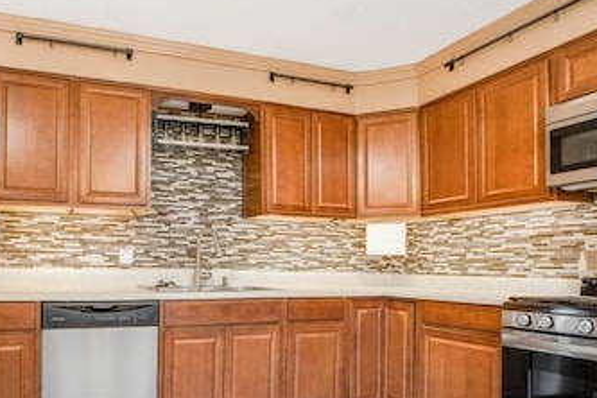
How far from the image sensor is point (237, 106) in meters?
3.49

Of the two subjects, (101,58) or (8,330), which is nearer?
(8,330)

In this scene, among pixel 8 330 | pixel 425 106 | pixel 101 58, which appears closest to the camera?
pixel 8 330

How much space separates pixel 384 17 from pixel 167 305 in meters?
2.08

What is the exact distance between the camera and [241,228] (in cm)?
368

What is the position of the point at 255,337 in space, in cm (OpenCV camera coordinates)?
(-28, 86, 297)

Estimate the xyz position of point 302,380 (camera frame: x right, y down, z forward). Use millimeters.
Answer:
(9, 1165, 3106)

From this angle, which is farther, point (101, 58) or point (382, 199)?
point (382, 199)

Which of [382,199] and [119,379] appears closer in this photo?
[119,379]

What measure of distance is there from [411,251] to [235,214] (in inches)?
56.2

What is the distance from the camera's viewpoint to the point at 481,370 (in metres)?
2.79

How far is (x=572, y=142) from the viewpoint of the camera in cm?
281

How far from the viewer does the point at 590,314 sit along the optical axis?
225 centimetres

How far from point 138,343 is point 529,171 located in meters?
2.37

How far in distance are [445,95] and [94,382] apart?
288 cm

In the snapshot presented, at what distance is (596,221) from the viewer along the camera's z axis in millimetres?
2968

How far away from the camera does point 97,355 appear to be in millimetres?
2502

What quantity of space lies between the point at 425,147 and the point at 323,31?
3.69 feet

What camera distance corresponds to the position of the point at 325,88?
3.80 m

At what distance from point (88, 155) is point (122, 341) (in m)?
1.15

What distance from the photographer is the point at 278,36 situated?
326 cm

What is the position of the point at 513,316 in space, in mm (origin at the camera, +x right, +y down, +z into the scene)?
(996, 577, 2545)

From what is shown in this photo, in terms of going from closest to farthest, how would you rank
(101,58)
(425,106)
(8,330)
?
(8,330)
(101,58)
(425,106)
